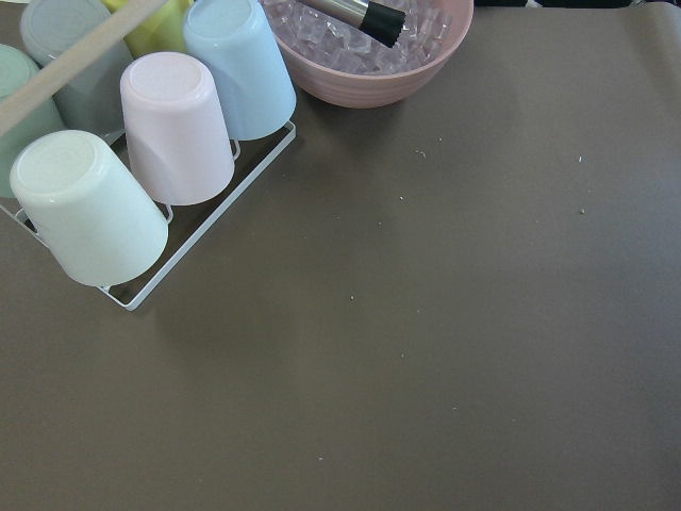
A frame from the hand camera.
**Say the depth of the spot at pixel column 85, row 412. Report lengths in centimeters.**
38.4

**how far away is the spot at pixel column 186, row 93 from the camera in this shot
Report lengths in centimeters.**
30.4

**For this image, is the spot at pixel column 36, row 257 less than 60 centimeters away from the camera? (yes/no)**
Yes

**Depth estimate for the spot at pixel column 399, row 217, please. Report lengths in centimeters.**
46.6

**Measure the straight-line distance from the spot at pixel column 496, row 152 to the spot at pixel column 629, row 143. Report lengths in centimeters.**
14.9

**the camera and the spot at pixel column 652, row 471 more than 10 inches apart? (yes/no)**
Yes

